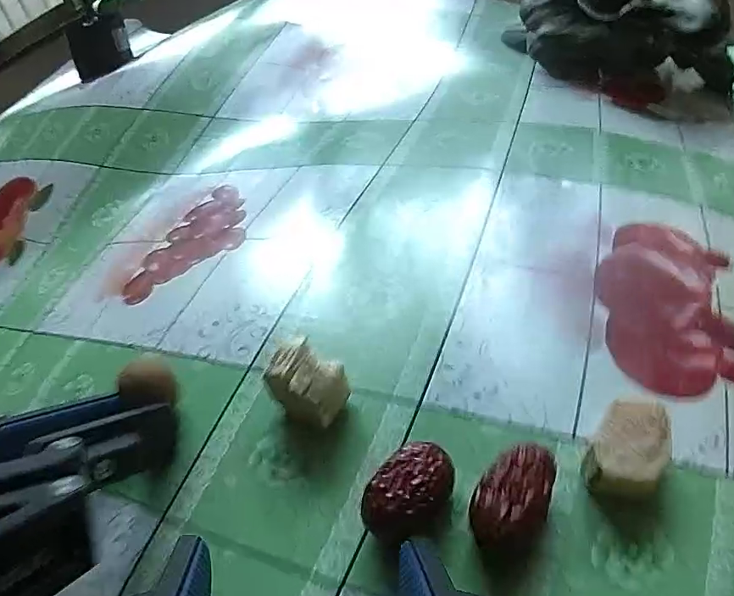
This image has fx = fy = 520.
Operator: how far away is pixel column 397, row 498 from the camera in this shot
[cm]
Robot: 11.9 cm
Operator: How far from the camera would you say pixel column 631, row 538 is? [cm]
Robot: 11.3 cm
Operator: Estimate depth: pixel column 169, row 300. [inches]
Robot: 8.6 in
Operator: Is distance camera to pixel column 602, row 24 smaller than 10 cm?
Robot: No
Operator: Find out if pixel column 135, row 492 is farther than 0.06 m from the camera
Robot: Yes
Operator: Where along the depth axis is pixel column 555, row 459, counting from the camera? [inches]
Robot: 5.3 in
